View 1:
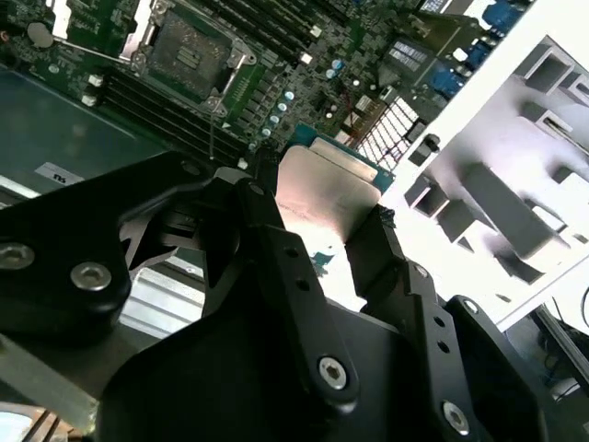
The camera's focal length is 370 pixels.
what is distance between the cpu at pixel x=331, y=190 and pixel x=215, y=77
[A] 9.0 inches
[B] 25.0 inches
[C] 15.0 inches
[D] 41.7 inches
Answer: A
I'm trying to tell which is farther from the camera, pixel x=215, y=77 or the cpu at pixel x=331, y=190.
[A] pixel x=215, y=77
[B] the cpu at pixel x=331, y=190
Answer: A
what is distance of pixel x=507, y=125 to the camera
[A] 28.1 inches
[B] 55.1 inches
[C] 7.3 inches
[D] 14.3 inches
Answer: D
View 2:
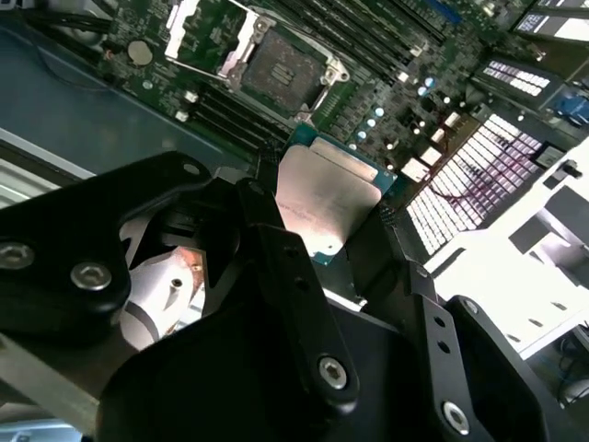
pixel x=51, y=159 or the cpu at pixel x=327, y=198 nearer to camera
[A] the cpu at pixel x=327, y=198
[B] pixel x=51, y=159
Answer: A
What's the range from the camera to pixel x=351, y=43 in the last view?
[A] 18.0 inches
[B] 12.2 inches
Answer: B
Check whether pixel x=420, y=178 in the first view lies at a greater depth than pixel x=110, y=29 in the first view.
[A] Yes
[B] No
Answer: A
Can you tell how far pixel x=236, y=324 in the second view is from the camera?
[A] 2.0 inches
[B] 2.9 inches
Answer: B
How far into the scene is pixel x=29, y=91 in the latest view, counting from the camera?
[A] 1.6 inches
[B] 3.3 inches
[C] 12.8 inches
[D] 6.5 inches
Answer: C
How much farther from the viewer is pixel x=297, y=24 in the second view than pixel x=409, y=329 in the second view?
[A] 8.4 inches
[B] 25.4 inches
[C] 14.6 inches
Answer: A
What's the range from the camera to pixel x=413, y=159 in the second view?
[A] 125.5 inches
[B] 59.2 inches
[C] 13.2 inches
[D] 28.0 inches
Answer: C
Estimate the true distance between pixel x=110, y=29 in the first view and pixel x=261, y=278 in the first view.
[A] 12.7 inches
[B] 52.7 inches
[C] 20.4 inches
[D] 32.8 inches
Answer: A
